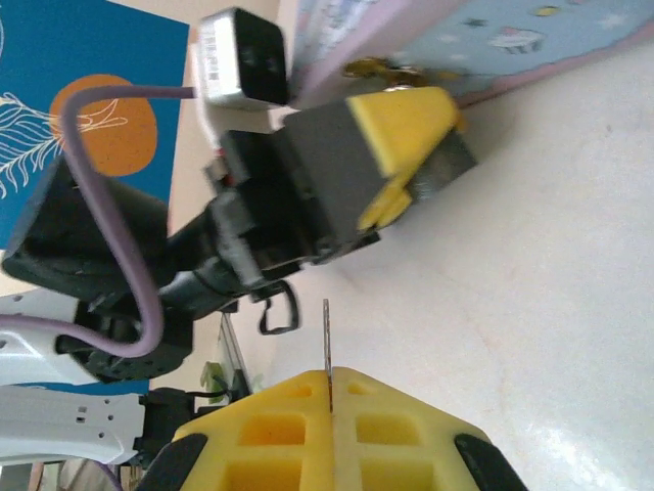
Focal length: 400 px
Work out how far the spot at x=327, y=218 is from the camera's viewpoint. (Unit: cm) approx. 17.3 centimeters
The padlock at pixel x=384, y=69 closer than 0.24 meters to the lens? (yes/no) yes
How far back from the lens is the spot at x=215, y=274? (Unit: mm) approx. 219 millimeters
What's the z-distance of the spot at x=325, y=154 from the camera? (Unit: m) approx. 0.167 meters
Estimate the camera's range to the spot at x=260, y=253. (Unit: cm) approx. 17.1 centimeters
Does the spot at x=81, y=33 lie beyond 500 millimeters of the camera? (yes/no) yes
